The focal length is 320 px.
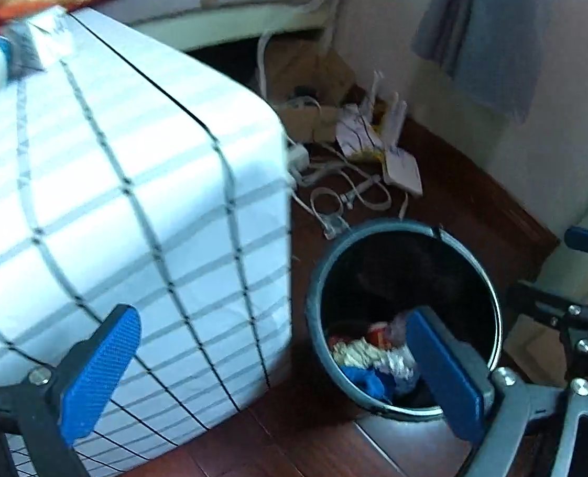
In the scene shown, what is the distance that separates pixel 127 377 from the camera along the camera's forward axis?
0.668 ft

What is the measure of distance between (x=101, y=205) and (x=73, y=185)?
20 mm

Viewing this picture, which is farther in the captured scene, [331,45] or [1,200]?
[331,45]

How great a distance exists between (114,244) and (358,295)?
1.391 ft

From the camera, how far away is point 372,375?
394mm

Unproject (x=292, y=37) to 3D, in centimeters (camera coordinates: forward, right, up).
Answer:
(85.4, 0.4, 62.2)

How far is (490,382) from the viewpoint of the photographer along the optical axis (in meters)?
0.069

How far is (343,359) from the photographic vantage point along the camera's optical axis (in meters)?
0.442

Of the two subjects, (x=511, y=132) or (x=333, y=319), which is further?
(x=511, y=132)

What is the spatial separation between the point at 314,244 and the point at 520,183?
59.6 cm

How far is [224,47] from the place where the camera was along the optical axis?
2.688 feet

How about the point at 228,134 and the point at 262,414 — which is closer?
the point at 228,134

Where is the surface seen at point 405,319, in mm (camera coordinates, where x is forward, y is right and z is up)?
(454, 169, -123)

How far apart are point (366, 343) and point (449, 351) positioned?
0.407 m

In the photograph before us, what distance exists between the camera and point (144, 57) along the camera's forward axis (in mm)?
204

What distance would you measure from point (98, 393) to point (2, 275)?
0.254 feet

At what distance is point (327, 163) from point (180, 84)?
656 mm

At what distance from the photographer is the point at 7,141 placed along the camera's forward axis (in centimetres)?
13.8

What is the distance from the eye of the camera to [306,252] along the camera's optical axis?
0.642m

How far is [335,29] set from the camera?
0.897 metres

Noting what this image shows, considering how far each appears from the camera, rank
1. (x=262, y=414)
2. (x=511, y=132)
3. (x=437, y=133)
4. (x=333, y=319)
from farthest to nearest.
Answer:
(x=437, y=133) → (x=511, y=132) → (x=333, y=319) → (x=262, y=414)

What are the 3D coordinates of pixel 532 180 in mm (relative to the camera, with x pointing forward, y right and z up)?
(667, 636, 138)

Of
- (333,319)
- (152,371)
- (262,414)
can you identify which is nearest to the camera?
(152,371)
